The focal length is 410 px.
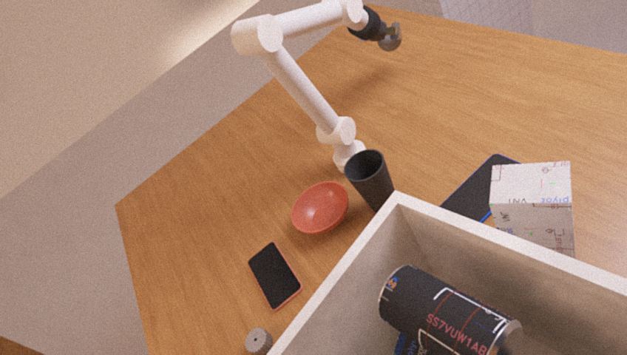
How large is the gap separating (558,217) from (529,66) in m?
0.47

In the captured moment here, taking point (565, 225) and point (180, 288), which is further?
point (180, 288)

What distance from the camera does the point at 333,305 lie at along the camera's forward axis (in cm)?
44.8

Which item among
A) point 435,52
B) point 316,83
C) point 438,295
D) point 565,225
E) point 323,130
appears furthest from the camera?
point 316,83

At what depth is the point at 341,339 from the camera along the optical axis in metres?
0.48

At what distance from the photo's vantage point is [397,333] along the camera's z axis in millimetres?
558

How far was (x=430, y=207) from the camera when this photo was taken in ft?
1.47

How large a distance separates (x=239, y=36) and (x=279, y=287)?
0.43 metres

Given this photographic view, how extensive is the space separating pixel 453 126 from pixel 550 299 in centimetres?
47.5

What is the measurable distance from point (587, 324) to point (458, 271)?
14.5 centimetres

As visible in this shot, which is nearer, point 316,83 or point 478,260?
point 478,260

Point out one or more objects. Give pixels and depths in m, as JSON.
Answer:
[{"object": "bowl", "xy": [320, 208], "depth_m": 0.834}, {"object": "can", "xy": [445, 316], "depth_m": 0.370}, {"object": "phone", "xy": [275, 276], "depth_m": 0.765}, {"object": "gear", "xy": [259, 342], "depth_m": 0.672}]

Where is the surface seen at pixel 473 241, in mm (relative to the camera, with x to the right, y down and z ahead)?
(162, 65, 418)

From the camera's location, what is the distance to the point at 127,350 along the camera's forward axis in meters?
2.08

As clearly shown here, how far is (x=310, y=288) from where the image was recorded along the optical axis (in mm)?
723

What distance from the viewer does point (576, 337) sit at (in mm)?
431

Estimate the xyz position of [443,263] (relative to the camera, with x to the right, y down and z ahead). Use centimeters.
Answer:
(16.5, 10.9, 52.6)

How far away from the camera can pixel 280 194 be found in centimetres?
92.5
